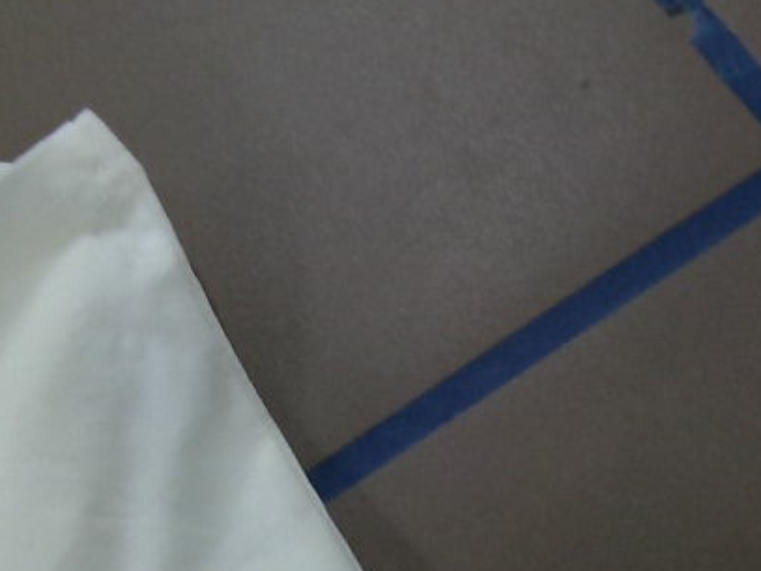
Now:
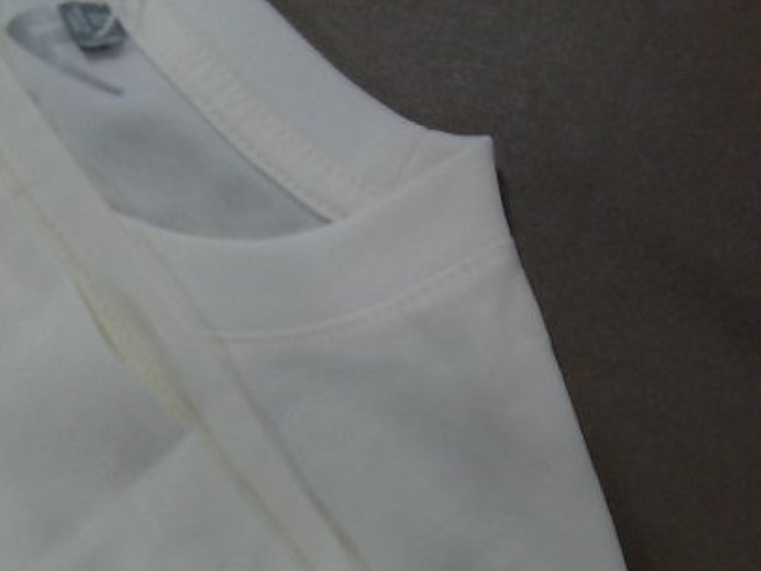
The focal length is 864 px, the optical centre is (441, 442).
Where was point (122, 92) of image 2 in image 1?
out of view
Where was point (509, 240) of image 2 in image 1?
out of view
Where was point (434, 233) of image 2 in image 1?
out of view
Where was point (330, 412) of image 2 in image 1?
out of view
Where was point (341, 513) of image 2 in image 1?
out of view
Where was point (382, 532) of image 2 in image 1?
out of view
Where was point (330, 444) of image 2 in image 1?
out of view
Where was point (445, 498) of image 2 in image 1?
out of view
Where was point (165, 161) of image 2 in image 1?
out of view
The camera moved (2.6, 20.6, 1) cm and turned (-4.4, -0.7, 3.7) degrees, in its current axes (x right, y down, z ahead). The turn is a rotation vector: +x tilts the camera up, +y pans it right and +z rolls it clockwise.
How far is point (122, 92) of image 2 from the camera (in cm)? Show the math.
Match in image 1: out of view, so can't triangulate
Depth by eye ≈ 19.6 cm
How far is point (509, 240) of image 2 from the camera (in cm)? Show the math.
Match in image 1: out of view, so can't triangulate
Depth by eye ≈ 17.8 cm
